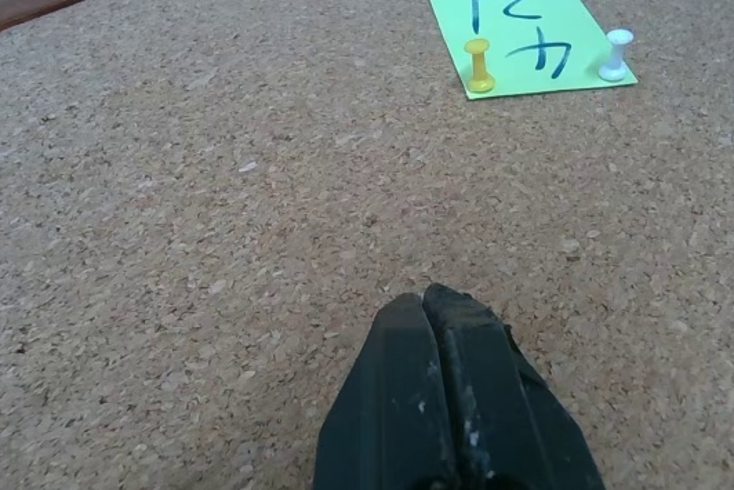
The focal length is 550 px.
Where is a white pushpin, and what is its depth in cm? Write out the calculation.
Location: (614, 57)
Edges: (611, 80), (620, 29)
Size in the image = √((620 - 611)² + (80 - 29)²) = 52 px
Actual size ≈ 1.4 cm
Depth = focal length × actual size / size in the image = 550 × 1.4 / 52 = 14.8 cm
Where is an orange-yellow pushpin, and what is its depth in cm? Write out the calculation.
Location: (480, 65)
Edges: (477, 38), (482, 91)
Size in the image = √((482 - 477)² + (91 - 38)²) = 53 px
Actual size ≈ 1.4 cm
Depth = focal length × actual size / size in the image = 550 × 1.4 / 53 = 14.5 cm
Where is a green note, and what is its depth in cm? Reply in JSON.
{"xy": [529, 31], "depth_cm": 17.6}
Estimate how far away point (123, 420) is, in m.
0.094
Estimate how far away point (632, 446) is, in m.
0.092
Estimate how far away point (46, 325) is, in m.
0.106
